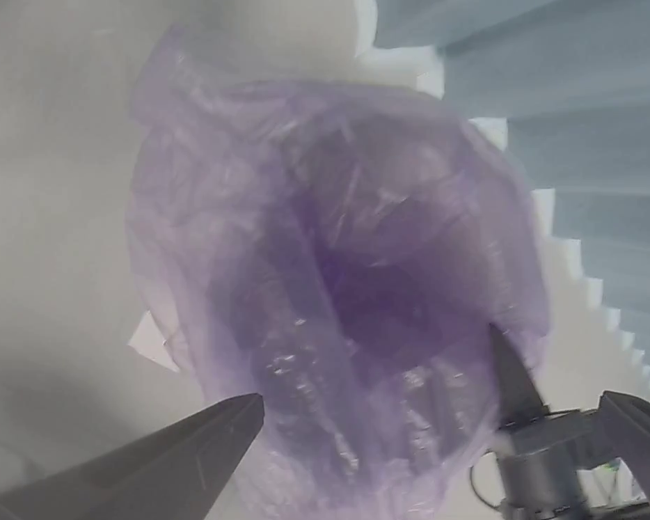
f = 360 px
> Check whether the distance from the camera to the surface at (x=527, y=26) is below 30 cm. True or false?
false
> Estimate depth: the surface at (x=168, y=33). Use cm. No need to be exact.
44 cm, roughly.
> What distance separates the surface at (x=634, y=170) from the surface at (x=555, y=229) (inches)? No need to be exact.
Approximately 13 in.
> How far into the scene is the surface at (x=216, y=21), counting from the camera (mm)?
It's about 454 mm away.
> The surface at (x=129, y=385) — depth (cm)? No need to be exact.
The depth is 50 cm.
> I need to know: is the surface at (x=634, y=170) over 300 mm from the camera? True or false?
true
